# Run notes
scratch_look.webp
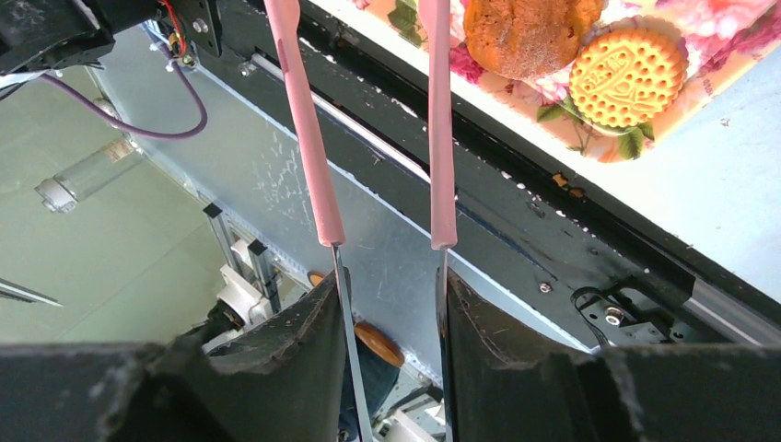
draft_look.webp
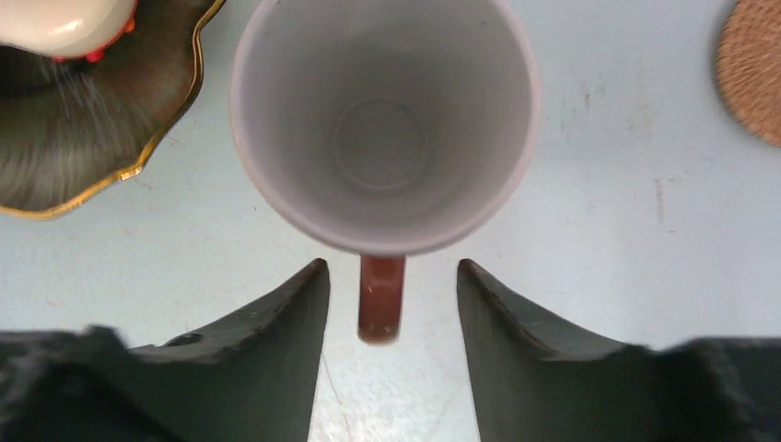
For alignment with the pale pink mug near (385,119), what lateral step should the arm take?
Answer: 0.3 centimetres left.
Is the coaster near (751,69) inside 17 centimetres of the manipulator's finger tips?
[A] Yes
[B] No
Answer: [B]
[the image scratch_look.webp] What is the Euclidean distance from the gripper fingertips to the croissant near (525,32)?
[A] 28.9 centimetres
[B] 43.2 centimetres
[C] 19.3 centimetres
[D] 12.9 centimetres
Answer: [D]
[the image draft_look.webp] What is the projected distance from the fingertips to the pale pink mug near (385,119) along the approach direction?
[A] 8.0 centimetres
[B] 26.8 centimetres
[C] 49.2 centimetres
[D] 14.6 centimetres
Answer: [A]
